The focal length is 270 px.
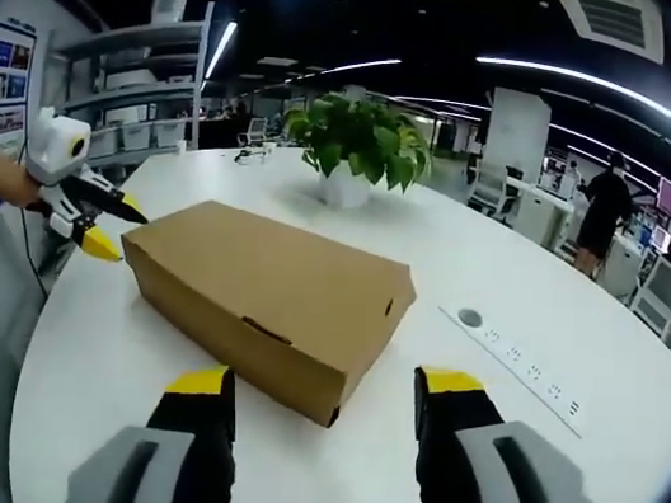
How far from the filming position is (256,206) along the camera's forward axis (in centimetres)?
62.2

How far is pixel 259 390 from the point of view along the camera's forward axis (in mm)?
212

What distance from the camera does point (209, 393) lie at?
7.7cm

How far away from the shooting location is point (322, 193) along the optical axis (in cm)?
71.2

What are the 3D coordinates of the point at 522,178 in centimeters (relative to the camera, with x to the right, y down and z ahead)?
(363.3, -140.6, 411.6)

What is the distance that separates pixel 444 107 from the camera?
5.157 metres

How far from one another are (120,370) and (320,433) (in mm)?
206

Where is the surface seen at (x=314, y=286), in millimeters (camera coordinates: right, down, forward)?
(-17, 28, 214)

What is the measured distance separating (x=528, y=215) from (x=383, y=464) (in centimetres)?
300.8

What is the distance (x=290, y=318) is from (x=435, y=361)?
0.610 feet

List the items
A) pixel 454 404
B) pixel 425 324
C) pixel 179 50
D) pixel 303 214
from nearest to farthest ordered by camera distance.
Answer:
pixel 454 404 → pixel 425 324 → pixel 303 214 → pixel 179 50

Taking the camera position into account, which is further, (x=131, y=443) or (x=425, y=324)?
(x=425, y=324)

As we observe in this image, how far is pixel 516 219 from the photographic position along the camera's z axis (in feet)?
8.017

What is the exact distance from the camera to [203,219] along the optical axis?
0.994 ft

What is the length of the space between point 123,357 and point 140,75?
15.952 feet

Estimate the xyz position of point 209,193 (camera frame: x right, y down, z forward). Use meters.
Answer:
(-0.350, -0.162, 0.675)

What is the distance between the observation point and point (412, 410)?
210 millimetres

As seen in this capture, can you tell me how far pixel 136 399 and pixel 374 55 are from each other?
6.045 metres

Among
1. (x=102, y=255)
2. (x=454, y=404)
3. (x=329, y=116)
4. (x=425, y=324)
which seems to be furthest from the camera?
(x=329, y=116)

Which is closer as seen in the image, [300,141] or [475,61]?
[300,141]

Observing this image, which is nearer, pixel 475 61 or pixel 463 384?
pixel 463 384

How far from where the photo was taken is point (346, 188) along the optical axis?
650 millimetres

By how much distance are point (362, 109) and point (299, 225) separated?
11.40 inches
